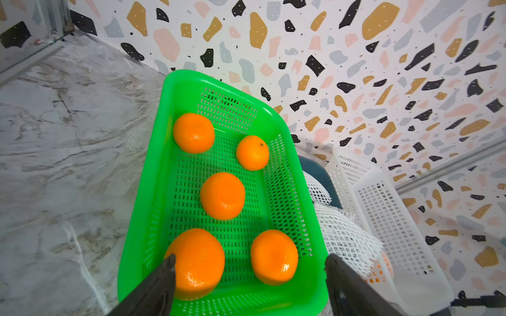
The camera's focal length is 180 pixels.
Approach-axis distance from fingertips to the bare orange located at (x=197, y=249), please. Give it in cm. 8.4 cm
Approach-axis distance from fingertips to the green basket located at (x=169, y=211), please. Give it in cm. 15.0 cm
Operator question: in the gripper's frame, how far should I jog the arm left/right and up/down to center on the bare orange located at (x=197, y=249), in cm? left 6.3 cm, down 9.3 cm
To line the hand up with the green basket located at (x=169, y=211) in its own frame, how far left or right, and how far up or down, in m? left 0.123 m, down 0.095 m
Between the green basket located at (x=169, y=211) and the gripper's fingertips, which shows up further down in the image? the gripper's fingertips
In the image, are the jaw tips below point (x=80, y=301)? no
